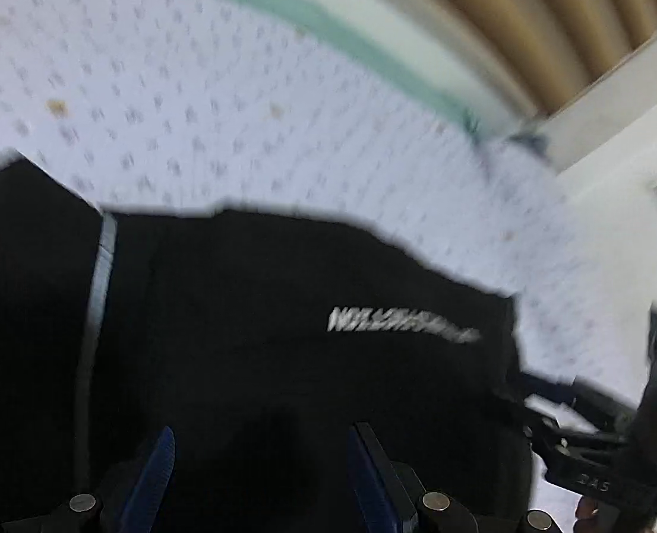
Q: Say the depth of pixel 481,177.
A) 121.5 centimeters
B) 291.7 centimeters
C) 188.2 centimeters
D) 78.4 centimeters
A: D)
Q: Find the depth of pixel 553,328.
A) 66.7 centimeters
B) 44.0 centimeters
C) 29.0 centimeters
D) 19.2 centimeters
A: A)
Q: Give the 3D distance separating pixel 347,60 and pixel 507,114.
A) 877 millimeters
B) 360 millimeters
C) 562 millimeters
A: C)
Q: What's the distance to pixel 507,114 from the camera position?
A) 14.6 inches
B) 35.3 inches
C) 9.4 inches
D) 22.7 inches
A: B)
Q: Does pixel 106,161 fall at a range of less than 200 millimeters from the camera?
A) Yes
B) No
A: B)
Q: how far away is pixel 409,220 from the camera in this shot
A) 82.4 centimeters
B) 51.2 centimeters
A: B)
